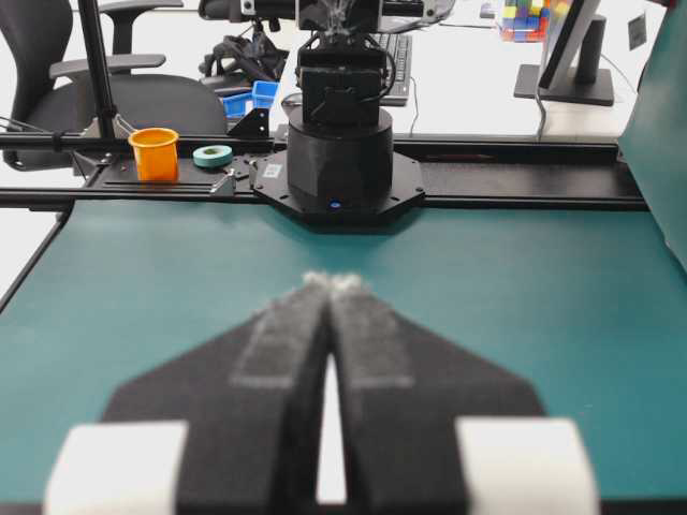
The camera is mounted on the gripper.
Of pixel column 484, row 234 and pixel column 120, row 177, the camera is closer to pixel column 484, row 234.
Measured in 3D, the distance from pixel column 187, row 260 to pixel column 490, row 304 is 319 mm.
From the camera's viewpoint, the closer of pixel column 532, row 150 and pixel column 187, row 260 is pixel column 187, row 260.
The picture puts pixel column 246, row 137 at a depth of 1000 mm.
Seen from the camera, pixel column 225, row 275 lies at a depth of 717 mm.
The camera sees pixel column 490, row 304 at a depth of 665 mm.
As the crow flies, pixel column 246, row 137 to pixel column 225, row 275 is 343 mm.
